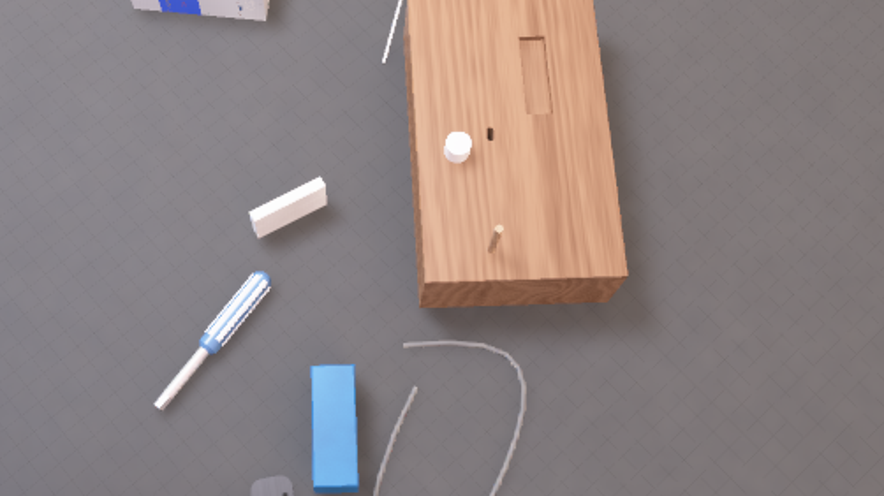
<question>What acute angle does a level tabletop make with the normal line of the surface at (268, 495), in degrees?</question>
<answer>about 90°</answer>
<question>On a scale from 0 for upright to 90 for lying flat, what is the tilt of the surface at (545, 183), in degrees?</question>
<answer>about 90°</answer>
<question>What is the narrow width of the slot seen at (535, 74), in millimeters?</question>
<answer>about 18mm</answer>
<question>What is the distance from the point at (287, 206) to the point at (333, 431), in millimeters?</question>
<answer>about 162mm</answer>
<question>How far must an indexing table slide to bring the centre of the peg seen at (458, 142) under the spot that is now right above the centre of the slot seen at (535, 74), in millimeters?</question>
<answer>about 82mm</answer>
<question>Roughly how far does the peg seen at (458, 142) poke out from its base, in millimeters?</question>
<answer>about 13mm</answer>
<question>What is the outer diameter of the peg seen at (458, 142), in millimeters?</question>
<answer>about 17mm</answer>
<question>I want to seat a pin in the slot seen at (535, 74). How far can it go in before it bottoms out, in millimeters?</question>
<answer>about 5mm</answer>
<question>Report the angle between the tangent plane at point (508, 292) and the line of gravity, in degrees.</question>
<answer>about 0°</answer>
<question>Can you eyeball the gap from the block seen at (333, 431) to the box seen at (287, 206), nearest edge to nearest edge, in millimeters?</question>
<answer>about 110mm</answer>
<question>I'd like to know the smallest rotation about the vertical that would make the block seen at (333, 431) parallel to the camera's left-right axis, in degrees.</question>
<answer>about 87°</answer>
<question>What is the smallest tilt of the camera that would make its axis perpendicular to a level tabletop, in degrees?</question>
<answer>about 21°</answer>
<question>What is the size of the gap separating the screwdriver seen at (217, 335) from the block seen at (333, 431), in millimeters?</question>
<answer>about 62mm</answer>
